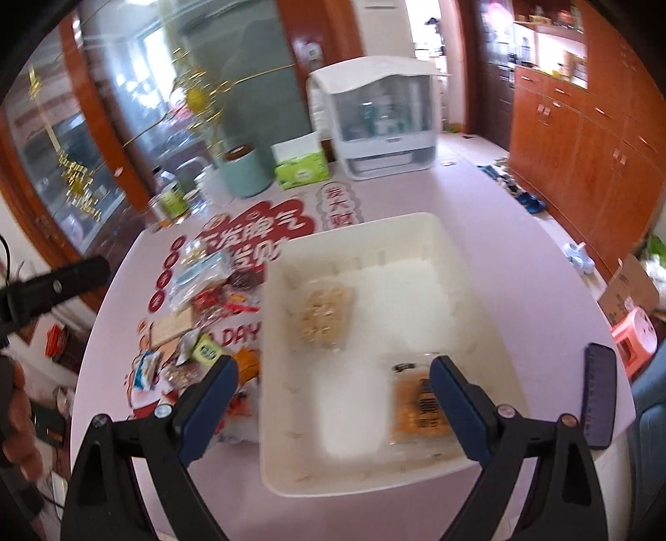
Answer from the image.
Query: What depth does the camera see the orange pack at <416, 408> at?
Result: 22.4 cm from the camera.
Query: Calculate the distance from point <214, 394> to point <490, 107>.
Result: Roughly 337.6 cm.
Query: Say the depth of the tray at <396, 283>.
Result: Approximately 37.6 cm.
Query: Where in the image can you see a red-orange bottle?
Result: No red-orange bottle in view, so I can't say.
